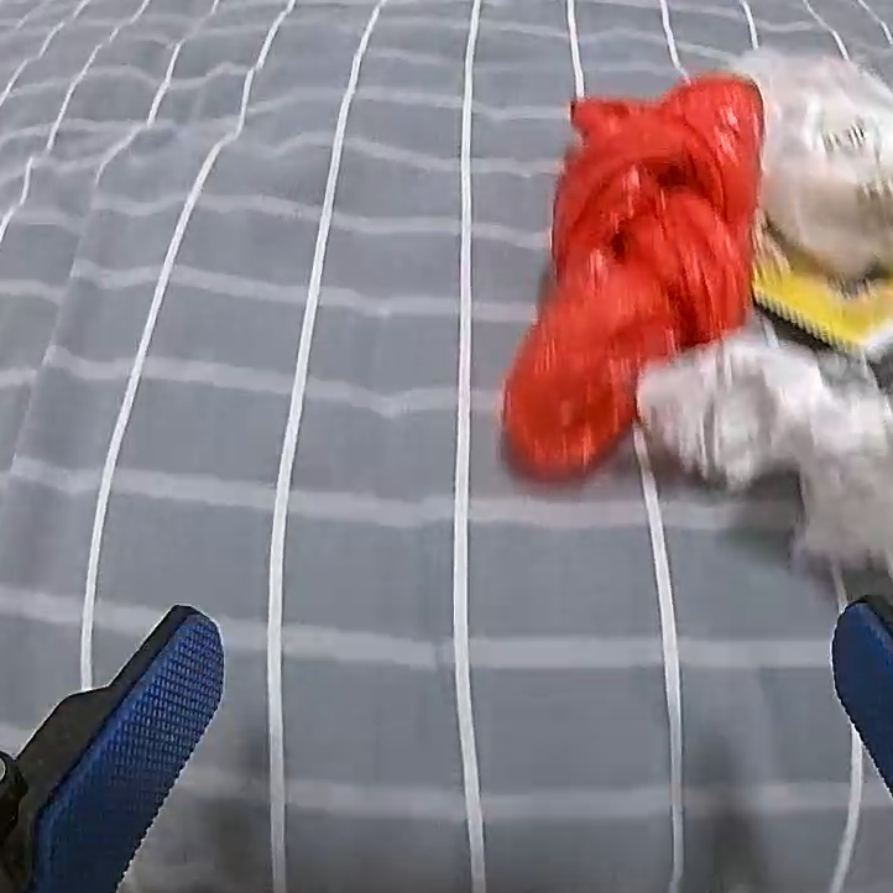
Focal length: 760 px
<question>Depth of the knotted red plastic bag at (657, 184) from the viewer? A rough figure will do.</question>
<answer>Somewhere near 20 centimetres.</answer>
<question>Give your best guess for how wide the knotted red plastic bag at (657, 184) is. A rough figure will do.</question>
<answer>I'd say 5 centimetres.</answer>
